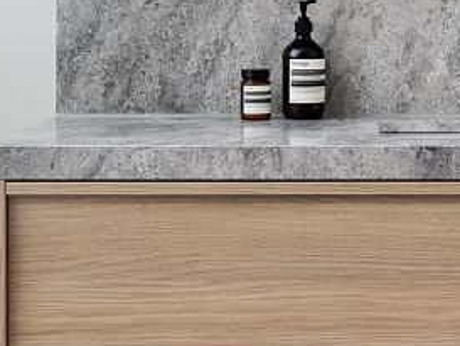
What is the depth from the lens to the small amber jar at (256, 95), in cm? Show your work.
Edge pixels: (256, 68), (256, 122)
True size across the view ~ 9.0 cm
Size in the image = 122 - 68 = 54 px
Focal length ~ 1370 px
Distance from the camera = focal length * true size / size in the image = 1370 * 9.0 / 54 = 228.3 cm
